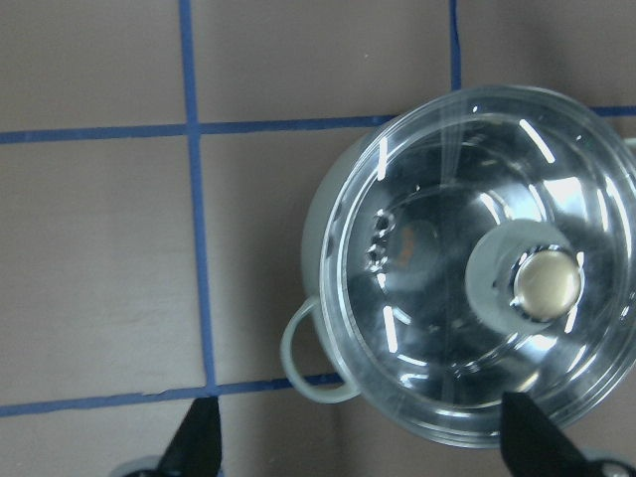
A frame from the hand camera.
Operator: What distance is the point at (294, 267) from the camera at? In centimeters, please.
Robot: 42.7
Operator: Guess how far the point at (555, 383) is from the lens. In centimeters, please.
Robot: 33.7
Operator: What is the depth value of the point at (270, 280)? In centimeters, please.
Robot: 42.6
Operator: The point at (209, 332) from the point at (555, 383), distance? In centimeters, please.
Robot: 28.9
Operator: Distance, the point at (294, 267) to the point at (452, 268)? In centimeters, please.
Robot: 14.2
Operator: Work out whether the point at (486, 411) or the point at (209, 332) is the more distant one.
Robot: point at (209, 332)
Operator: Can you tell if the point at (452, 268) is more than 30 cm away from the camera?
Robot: Yes.
